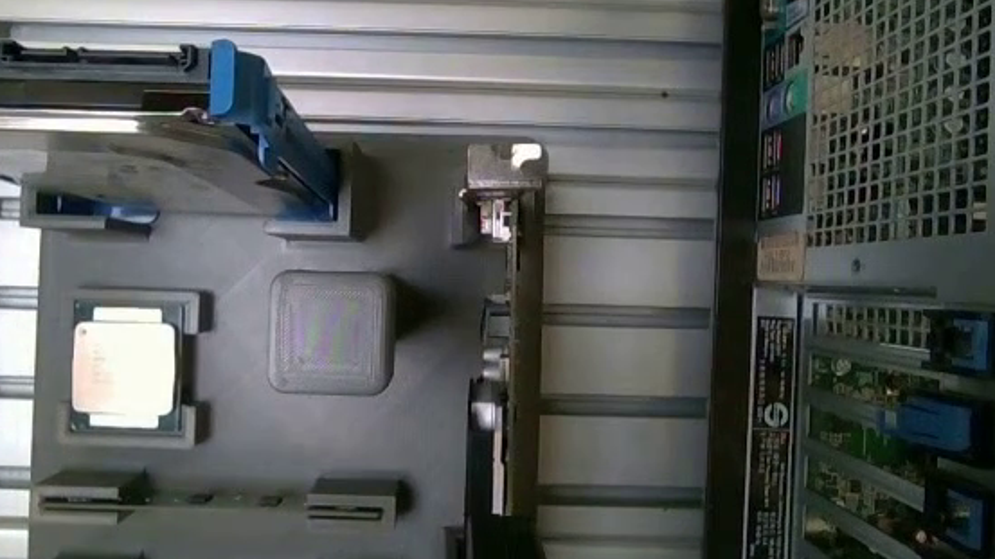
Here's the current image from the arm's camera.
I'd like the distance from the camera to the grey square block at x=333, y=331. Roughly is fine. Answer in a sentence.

It's about 16 cm away.

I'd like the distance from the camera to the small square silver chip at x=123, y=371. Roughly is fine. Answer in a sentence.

It's about 29 cm away.

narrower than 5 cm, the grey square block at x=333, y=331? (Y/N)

Y

